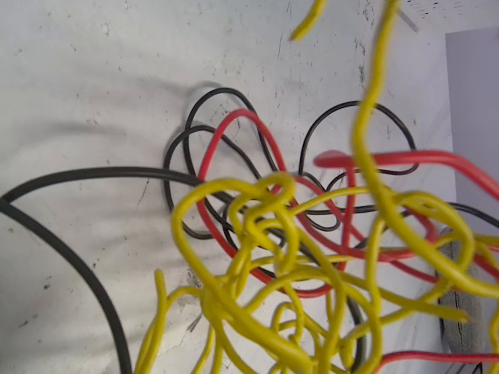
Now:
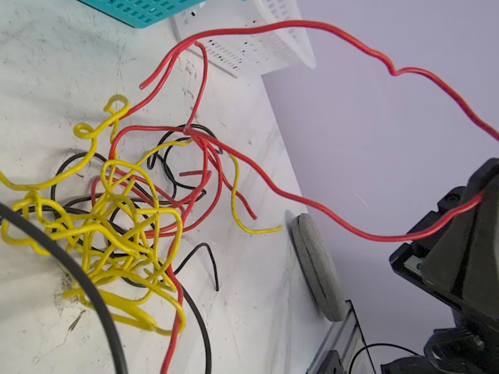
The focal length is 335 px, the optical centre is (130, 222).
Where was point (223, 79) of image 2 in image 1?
[401, 31]
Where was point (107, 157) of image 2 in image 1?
[258, 119]
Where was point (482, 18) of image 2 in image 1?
out of view
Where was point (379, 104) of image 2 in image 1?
out of view
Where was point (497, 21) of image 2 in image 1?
out of view
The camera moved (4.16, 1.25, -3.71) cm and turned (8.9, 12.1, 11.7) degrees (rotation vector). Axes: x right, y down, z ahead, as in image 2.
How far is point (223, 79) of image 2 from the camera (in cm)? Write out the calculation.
Same point in image 1: (401, 31)
Lens distortion: small, but non-square pixels can throw off triangulation
Depth ≈ 50.6 cm
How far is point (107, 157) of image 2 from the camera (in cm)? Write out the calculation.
Same point in image 1: (258, 119)
Lens distortion: small, but non-square pixels can throw off triangulation
Depth ≈ 26.1 cm
